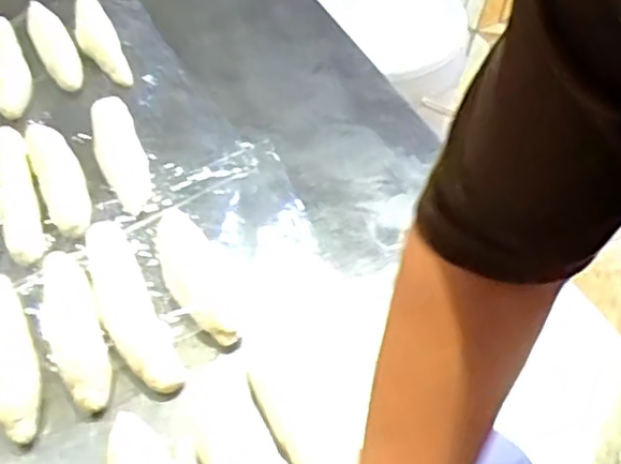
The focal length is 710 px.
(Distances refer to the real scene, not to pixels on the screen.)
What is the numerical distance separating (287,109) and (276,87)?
38mm

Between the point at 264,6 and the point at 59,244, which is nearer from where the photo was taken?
the point at 59,244

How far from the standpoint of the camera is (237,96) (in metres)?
0.728

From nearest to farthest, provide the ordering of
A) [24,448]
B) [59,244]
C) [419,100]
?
[24,448] → [59,244] → [419,100]

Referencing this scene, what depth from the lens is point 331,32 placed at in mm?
762

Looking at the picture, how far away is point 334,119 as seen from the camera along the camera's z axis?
0.688 metres

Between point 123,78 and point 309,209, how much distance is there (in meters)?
0.272

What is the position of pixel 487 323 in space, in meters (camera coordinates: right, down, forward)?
(0.086, 0.044, 0.346)

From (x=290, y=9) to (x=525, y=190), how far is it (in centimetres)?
55.4

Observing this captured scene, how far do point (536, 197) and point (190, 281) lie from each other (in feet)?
1.048

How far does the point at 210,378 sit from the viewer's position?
530mm

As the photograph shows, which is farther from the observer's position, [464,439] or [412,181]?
[412,181]

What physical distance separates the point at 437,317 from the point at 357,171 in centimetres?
31.7

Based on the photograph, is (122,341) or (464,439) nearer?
(464,439)

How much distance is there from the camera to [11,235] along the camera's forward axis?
0.609 m

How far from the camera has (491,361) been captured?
0.352m

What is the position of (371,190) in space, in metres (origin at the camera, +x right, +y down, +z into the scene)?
(0.055, -0.037, 0.636)

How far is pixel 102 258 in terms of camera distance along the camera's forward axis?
0.575 m

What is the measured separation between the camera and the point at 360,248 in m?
0.597

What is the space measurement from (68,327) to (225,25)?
39.5cm

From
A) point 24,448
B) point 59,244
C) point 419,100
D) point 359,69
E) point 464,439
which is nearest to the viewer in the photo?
point 464,439

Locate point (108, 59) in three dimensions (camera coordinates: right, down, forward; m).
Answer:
(-0.214, -0.183, 0.756)

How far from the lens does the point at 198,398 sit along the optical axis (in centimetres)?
52.2
